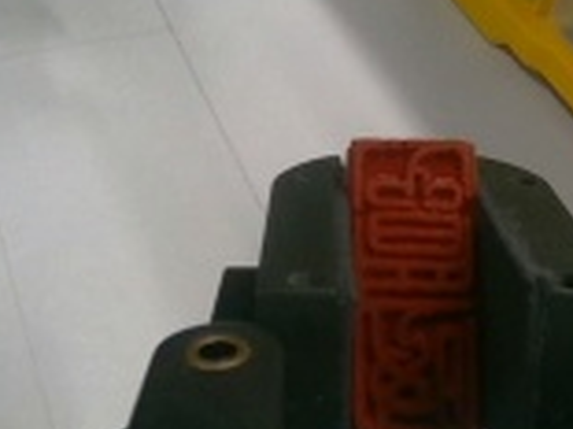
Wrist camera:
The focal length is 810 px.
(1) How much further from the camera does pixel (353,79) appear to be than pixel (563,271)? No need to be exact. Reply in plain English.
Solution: Depth-wise, pixel (353,79) exceeds pixel (563,271) by 280 mm.
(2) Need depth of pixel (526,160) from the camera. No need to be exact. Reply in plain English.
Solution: The distance from the camera to pixel (526,160) is 339 mm.
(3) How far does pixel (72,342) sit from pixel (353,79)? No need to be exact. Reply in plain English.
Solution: Pixel (353,79) and pixel (72,342) are 170 mm apart.
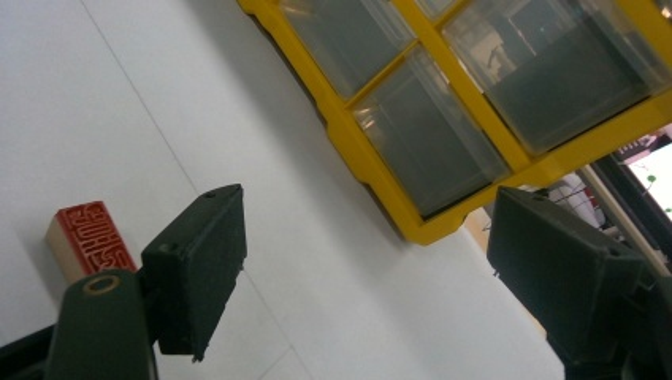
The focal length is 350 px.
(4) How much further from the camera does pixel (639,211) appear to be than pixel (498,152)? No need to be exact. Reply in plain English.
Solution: Depth-wise, pixel (639,211) exceeds pixel (498,152) by 697 mm.
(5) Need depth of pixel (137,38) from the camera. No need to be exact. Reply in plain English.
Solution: The distance from the camera to pixel (137,38) is 217 mm.
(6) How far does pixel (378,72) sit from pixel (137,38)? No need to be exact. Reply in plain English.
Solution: Pixel (137,38) and pixel (378,72) are 172 mm apart.
